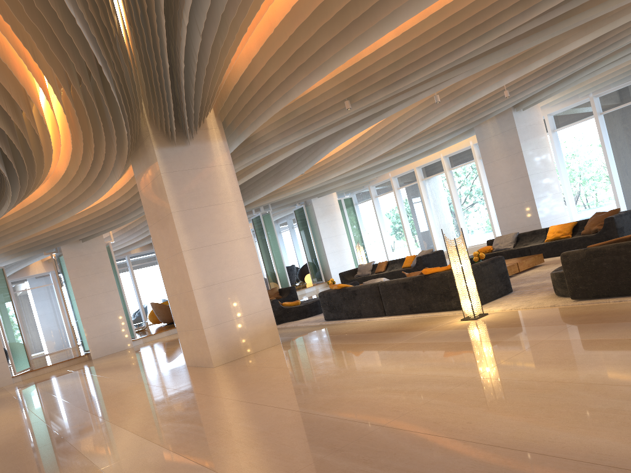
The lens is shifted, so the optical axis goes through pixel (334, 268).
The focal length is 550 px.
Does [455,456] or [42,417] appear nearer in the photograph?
[455,456]

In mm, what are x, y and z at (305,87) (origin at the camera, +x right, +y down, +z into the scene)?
(-389, -2463, 7461)

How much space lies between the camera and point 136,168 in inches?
365

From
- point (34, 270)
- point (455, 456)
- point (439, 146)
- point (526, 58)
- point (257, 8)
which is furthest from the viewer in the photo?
point (34, 270)

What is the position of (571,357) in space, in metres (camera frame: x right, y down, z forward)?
(1.84, 0.69, 4.24)

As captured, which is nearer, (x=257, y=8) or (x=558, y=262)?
(x=257, y=8)

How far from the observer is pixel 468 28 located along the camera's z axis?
7.30 meters

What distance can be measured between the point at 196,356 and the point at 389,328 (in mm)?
3331

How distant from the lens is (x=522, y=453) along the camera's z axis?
2.84 metres

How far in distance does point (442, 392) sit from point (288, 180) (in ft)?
39.2

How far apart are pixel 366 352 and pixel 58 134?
5.86m

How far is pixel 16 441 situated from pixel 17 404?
4.21 metres

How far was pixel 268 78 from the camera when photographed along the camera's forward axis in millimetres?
7370

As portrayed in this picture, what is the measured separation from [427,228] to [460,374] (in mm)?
16388

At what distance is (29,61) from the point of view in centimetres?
608

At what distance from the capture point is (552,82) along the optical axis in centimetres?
1150

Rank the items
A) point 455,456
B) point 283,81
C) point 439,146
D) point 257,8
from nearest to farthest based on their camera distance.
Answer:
point 455,456 < point 257,8 < point 283,81 < point 439,146

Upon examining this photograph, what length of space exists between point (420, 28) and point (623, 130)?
934cm

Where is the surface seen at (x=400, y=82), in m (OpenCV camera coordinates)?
(1.05, -2.93, 8.61)

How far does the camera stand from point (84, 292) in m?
16.5

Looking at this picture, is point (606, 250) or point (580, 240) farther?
point (580, 240)

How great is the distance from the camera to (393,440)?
3504mm

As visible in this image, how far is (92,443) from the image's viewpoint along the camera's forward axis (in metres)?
5.60
